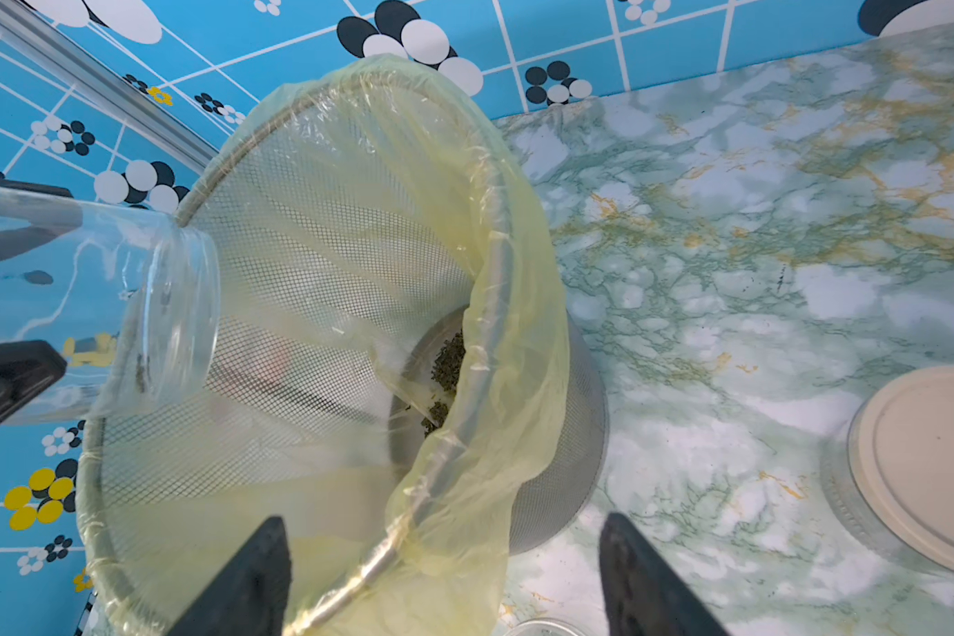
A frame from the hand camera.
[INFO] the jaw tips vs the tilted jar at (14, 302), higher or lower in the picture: lower
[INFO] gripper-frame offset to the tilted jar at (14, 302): 146 millimetres to the left / 9 millimetres up / 77 millimetres forward
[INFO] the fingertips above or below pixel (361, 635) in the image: above
